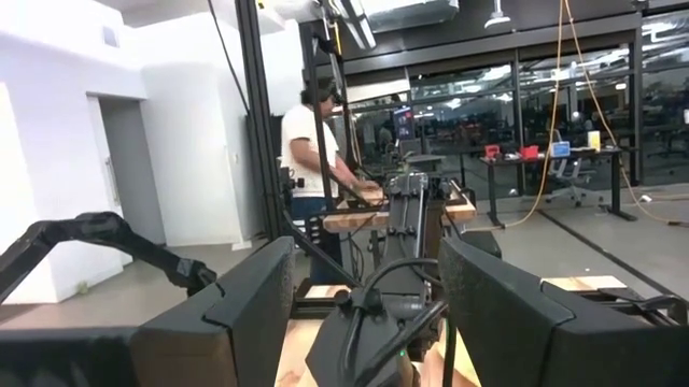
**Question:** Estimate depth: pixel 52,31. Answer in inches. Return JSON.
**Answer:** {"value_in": 136.6}

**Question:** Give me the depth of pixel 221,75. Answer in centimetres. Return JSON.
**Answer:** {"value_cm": 395.4}

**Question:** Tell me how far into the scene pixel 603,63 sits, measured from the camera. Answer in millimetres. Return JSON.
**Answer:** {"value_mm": 4011}

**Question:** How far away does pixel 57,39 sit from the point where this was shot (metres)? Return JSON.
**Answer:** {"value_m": 3.520}

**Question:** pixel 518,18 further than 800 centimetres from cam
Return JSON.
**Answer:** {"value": false}

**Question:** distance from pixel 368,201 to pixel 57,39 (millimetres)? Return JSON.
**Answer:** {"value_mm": 3748}

